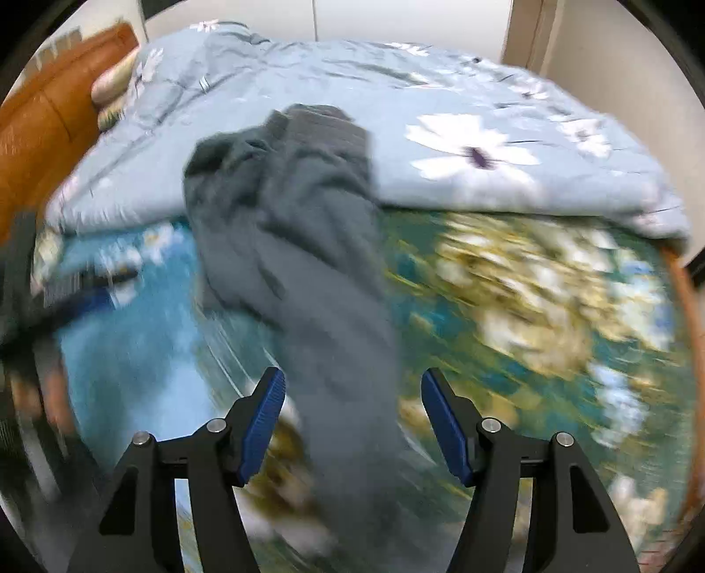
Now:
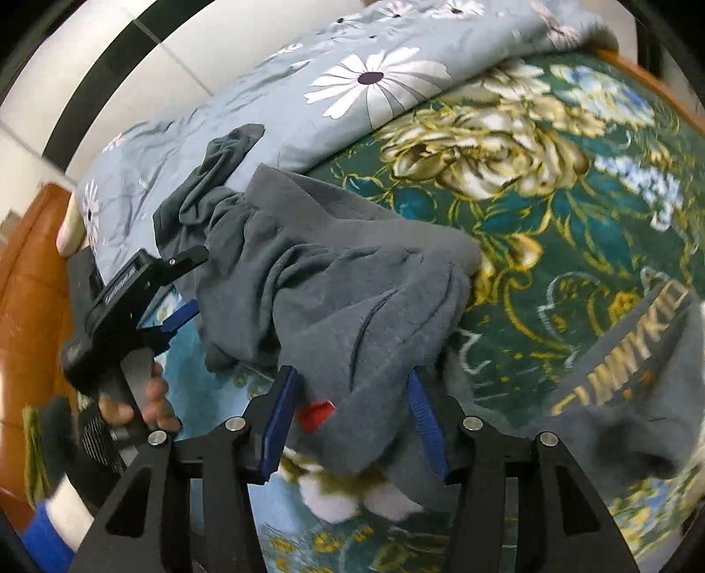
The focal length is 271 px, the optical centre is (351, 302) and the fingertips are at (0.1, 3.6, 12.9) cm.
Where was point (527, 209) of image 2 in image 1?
[520, 379]
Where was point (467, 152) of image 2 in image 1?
[506, 295]
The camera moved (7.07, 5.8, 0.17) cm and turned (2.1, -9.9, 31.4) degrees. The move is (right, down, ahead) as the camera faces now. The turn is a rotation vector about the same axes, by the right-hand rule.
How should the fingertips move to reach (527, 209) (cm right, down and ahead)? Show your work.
In image 1: (520, 379)
Lens distortion: too large to triangulate
Depth ≈ 19.3 cm
Right of the camera ≈ 15.6 cm
Down from the camera ≈ -8.3 cm
Offset = (right, down, depth) − fingertips = (15.6, -8.3, 19.3) − (0.1, 3.6, 12.9) = (15.5, -11.9, 6.4) cm
If I closed now, would that point be between the fingertips? no
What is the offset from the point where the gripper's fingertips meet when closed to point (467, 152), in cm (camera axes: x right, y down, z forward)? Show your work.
In image 1: (506, 295)
Lens distortion: noticeable, but triangulation still works here
Without the rotation = (506, 295) rotated by (-2.1, 9.9, -31.4) degrees = (544, 202)
Shift in x = 544 − 467 = 77 px
Pixels from centre = 544 − 351 = 193 px
Depth = (focal length × move right − pixels from centre × move ahead) ÷ shift = (271 × 7.07 − 193 × 0.17) ÷ 77 = (1915.97 − 32.81) ÷ 77 = 1883.16 ÷ 77 = 24.5 cm
Right of the camera ≈ 12.8 cm
Down from the camera ≈ -16.5 cm
Offset = (right, down, depth) − fingertips = (12.8, -16.5, 24.5) − (0.1, 3.6, 12.9) = (12.7, -20.1, 11.6) cm
If I closed now, would that point be between the fingertips? no
